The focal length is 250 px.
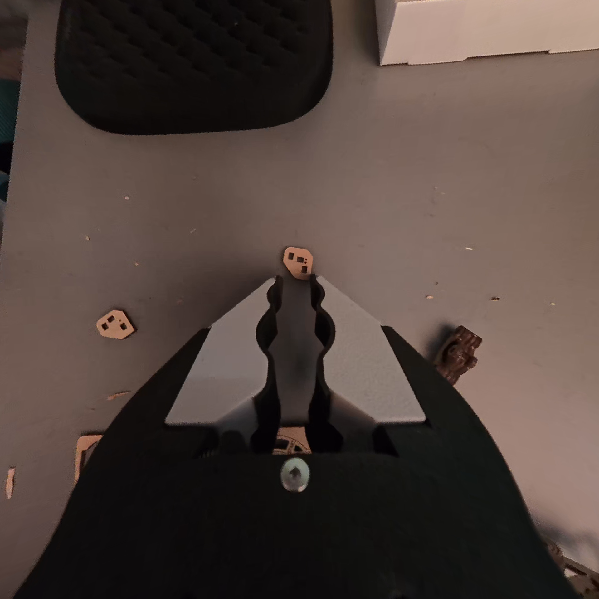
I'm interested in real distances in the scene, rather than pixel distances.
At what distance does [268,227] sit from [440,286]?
11.3cm

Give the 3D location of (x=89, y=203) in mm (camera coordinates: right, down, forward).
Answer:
(-141, -64, 169)

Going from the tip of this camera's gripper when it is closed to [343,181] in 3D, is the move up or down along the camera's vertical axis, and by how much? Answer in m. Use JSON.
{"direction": "up", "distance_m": 0.064}

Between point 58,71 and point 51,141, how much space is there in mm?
43

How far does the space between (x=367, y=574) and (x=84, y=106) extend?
0.851ft

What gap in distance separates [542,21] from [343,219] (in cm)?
16.3

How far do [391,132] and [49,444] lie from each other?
11.39 inches

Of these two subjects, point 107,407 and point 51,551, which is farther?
point 107,407

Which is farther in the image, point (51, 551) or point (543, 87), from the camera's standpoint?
point (543, 87)

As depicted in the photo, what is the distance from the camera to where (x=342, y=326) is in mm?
95

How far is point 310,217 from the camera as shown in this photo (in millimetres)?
162

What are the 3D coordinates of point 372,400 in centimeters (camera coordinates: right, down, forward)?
(2.0, 2.7, 6.9)

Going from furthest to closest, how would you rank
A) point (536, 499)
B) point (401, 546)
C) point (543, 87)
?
point (543, 87)
point (536, 499)
point (401, 546)

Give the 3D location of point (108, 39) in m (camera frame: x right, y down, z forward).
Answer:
(-0.123, -0.167, 0.162)

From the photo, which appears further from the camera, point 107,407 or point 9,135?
point 9,135

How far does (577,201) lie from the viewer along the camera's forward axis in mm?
155

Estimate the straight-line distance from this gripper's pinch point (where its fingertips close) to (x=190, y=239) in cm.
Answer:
7.5

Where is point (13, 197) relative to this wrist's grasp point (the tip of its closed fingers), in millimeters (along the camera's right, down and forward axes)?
(-194, -57, 18)

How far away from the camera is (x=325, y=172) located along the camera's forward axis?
165 millimetres

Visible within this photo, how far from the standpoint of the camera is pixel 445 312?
0.495 feet

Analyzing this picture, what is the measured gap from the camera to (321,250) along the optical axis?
159 millimetres

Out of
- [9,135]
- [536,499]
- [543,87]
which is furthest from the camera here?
[9,135]

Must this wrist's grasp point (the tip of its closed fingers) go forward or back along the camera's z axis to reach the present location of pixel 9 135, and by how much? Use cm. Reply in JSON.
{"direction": "forward", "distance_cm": 14.5}

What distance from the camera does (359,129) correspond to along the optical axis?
16.7 cm

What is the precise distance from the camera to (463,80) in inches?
6.61

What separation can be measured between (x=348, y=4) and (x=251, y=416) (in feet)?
0.89

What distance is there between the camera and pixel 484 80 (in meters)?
0.17
